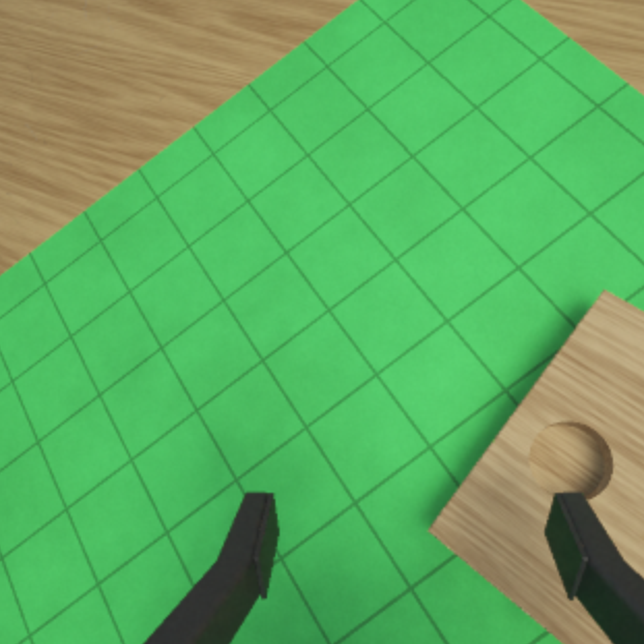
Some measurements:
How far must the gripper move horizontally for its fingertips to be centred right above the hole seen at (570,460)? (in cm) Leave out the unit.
5
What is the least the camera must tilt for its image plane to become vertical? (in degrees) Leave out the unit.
64
